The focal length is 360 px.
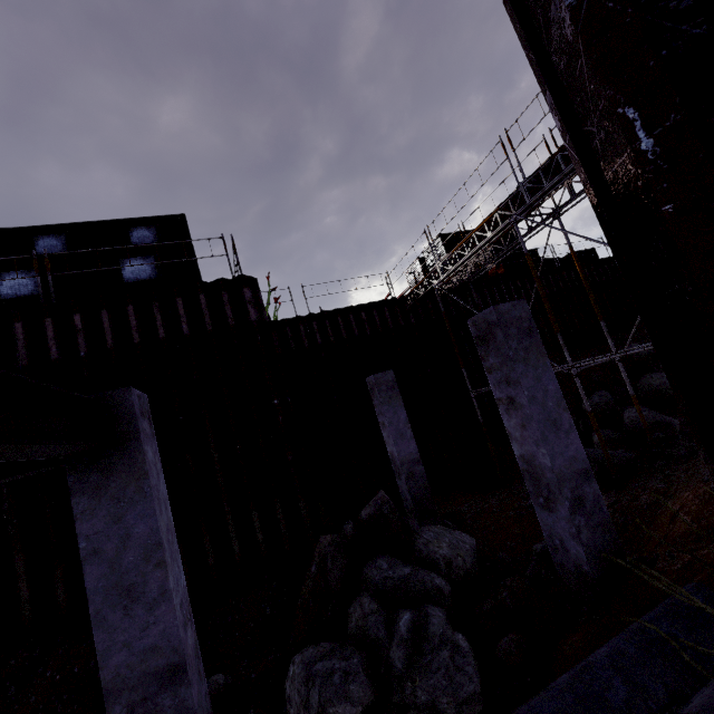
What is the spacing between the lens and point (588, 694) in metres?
2.79

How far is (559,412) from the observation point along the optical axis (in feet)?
15.8

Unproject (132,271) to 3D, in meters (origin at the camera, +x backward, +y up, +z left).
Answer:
(-10.46, 2.50, 6.59)

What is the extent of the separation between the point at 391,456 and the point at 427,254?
18200 millimetres

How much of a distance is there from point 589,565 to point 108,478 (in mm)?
5429

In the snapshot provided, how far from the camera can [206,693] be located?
3.45 metres

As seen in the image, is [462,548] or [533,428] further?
[462,548]

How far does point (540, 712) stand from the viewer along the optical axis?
2.74 metres

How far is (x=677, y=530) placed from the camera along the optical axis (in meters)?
4.86

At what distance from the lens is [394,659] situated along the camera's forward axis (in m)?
4.23

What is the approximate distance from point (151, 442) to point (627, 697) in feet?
15.2

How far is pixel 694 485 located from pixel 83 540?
8.00m

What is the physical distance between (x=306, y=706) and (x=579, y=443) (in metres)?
4.61

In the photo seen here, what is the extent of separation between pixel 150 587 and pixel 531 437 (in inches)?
179

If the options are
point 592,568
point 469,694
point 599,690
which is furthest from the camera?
point 592,568

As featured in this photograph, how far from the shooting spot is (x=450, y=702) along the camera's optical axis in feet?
12.5

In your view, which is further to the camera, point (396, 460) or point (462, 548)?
point (396, 460)

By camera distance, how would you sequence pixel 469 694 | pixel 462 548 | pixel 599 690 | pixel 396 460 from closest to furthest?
pixel 599 690
pixel 469 694
pixel 462 548
pixel 396 460

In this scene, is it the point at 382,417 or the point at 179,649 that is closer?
the point at 179,649

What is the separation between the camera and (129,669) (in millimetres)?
2930

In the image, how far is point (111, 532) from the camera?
3107 millimetres

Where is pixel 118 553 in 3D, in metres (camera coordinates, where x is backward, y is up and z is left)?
(-3.09, -1.70, 2.06)

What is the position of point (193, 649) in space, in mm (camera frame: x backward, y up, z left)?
(-3355, -2753, 1536)
